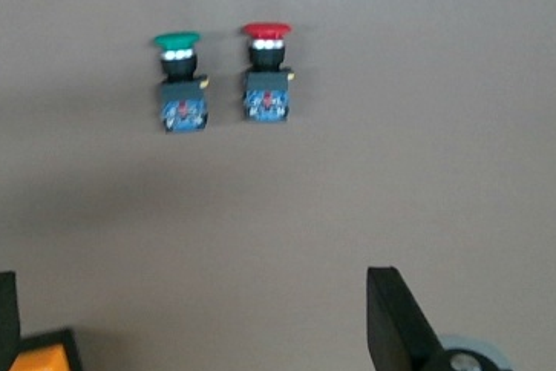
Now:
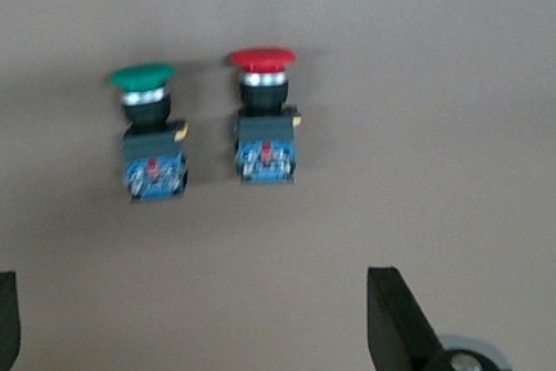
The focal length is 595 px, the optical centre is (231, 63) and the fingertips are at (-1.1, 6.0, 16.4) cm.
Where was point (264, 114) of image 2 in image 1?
[266, 70]
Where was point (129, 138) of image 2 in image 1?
[165, 85]
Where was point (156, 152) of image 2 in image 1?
[186, 96]
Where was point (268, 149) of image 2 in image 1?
[269, 97]
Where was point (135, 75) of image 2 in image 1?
[172, 38]
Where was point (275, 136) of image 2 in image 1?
[274, 87]
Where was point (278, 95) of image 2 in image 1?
[277, 57]
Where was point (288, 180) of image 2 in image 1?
[283, 120]
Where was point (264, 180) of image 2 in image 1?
[264, 119]
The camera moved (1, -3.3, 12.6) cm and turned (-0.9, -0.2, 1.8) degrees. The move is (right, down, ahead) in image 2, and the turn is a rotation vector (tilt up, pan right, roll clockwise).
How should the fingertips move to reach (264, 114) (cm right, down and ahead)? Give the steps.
Match in image 1: (266, 70)
Lens distortion: small
Without the rotation = (266, 70) rotated by (0.9, 0.2, -1.8) degrees = (268, 60)
Shift in y = 60 - 114 = -54 px
Pixels from centre = 60 - 63 = -3 px
Depth = (focal length * move down - pixels from centre * move ahead) / shift = (595 * (-3.3) - (-3) * 12.6) / (-54) = (-1963.5 - (-37.8)) / (-54) = -1925.7 / (-54) = 35.7 cm
Right of the camera = (x - centre x) * depth / focal length = (264 - 231) * 35.7 / 595 = 2.0 cm
Down from the camera = (y - centre y) * depth / focal length = (114 - 63) * 35.7 / 595 = 3.1 cm
Offset = (right, down, depth) - fingertips = (2.0, 3.1, 35.7) - (-1.1, 6.0, 16.4) = (3.1, -2.9, 19.3) cm
Would closing now pinch that exact spot? no
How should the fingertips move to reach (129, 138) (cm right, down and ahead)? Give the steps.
Match in image 1: (165, 85)
Lens distortion: small
Without the rotation = (165, 85) rotated by (0.9, 0.2, -1.8) degrees = (168, 78)
Shift in y = 78 - 138 = -60 px
Pixels from centre = 78 - 63 = 15 px
Depth = (focal length * move down - pixels from centre * move ahead) / shift = (595 * (-3.3) - 15 * 12.6) / (-60) = (-1963.5 - 189) / (-60) = -2152.5 / (-60) = 35.9 cm
Right of the camera = (x - centre x) * depth / focal length = (129 - 231) * 35.9 / 595 = -6.2 cm
Down from the camera = (y - centre y) * depth / focal length = (138 - 63) * 35.9 / 595 = 4.5 cm
Offset = (right, down, depth) - fingertips = (-6.2, 4.5, 35.9) - (-1.1, 6.0, 16.4) = (-5.1, -1.5, 19.5) cm
Would closing now pinch that exact spot? no
